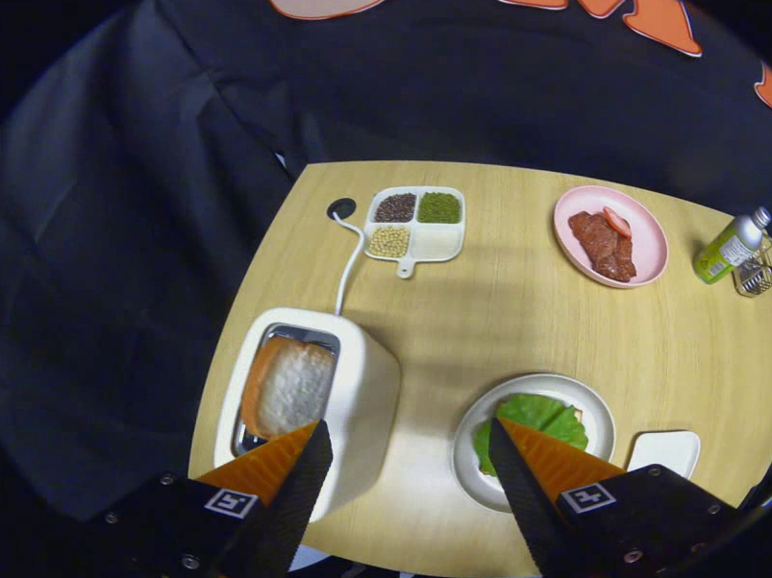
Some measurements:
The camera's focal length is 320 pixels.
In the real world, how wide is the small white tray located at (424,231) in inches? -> 6.4
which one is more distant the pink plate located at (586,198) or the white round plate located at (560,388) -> pink plate
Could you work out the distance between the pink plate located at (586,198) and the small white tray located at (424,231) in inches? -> 12.2
